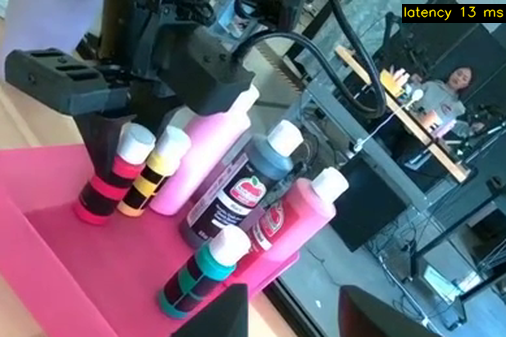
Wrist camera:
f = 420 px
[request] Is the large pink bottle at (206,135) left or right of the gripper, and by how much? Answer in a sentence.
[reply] Measured sideways from the fingers, the position of the large pink bottle at (206,135) is 6.1 cm left.
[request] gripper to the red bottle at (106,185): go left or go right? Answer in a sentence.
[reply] The side of the gripper that the red bottle at (106,185) is on is the left.
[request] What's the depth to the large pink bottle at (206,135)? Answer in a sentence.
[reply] In this image, the depth of the large pink bottle at (206,135) is roughly 40.1 cm.
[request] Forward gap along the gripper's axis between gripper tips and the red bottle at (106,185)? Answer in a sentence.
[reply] In the pointing direction, the distance still to close between the jaws and the red bottle at (106,185) is 25.3 cm.
